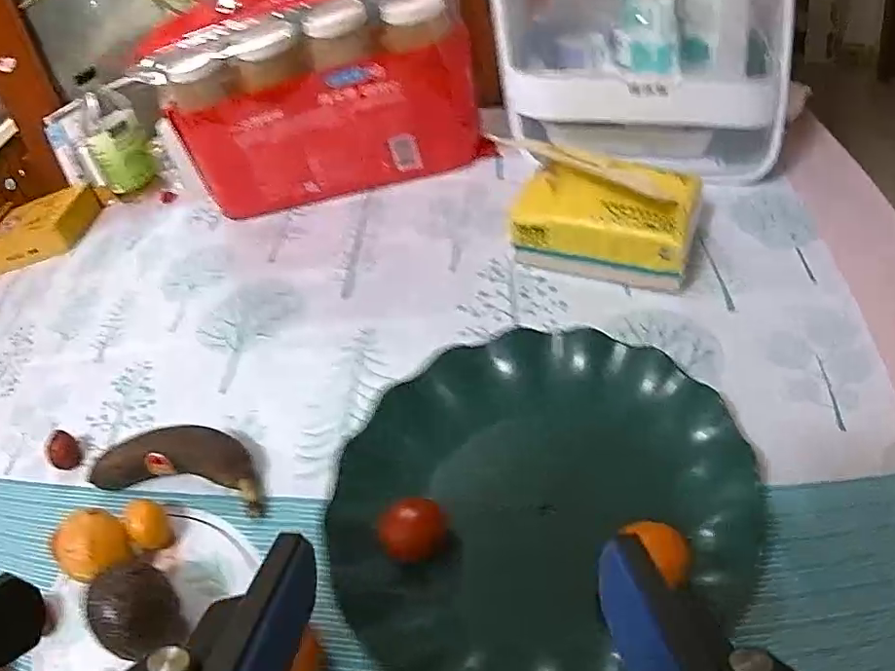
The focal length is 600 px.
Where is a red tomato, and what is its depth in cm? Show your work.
Location: (414, 525)
Opposite edges: (381, 545), (443, 514)
Span in pixels = √((443 − 381)² + (545 − 514)²) = 69 px
Actual span ≈ 3.6 cm
Distance = focal length × actual span ÷ span in pixels = 600 × 3.6 ÷ 69 = 31.3 cm
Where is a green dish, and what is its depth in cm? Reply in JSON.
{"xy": [543, 441], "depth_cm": 34.8}
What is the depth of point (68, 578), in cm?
34.3
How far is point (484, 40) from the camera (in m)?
0.559
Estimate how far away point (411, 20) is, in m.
0.432
